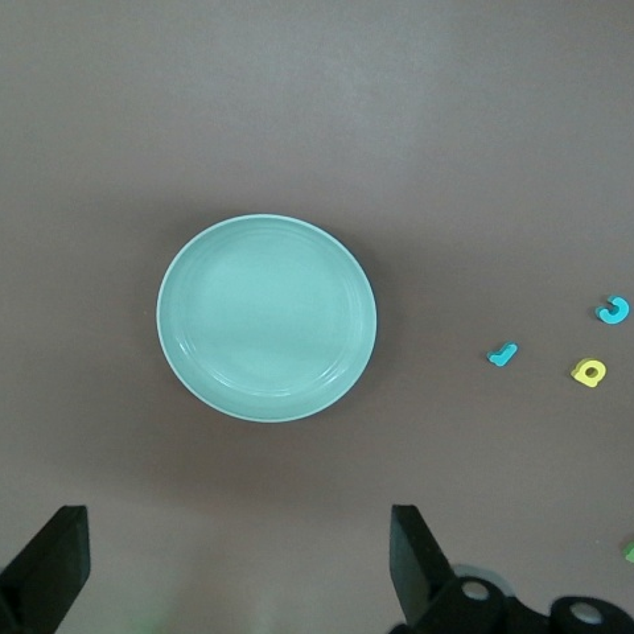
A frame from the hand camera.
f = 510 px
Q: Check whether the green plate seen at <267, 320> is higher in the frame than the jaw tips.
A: yes
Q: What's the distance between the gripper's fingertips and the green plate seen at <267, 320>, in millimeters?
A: 319 millimeters
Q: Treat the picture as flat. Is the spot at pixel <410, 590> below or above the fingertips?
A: below
